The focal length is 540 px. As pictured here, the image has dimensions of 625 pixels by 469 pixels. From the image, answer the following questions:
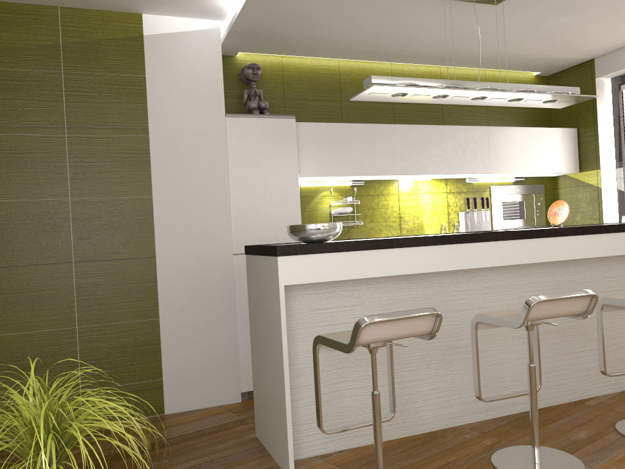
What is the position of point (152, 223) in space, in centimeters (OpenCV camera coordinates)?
(-109, -8, 371)

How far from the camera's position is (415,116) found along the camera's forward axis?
5.01m

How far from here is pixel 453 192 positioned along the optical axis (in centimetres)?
513

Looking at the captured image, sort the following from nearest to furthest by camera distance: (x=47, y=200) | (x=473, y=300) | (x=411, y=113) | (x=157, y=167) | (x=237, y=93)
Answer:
(x=473, y=300) → (x=47, y=200) → (x=157, y=167) → (x=237, y=93) → (x=411, y=113)

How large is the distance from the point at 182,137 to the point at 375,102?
188cm

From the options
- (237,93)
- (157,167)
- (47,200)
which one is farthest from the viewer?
(237,93)

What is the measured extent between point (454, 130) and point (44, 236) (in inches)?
132

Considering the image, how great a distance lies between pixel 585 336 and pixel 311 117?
2685mm

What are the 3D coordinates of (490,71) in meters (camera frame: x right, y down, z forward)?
(1.75, -1.60, 5.31)

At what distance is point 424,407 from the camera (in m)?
3.12

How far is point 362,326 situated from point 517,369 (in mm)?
1785

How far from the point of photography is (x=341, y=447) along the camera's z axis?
294 centimetres

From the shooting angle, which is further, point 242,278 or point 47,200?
point 242,278

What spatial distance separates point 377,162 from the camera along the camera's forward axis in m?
4.48

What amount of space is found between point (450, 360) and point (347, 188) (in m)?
2.00

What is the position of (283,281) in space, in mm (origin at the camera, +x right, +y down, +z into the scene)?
(-141, 229, 2623)

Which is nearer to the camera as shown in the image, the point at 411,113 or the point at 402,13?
the point at 402,13

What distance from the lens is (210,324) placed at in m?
3.83

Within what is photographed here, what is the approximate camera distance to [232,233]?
154 inches

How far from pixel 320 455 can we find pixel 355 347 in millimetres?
1109

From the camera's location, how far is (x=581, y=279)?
3.56 metres

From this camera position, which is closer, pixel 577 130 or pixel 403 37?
pixel 403 37

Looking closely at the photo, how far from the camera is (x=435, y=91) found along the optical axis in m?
3.22
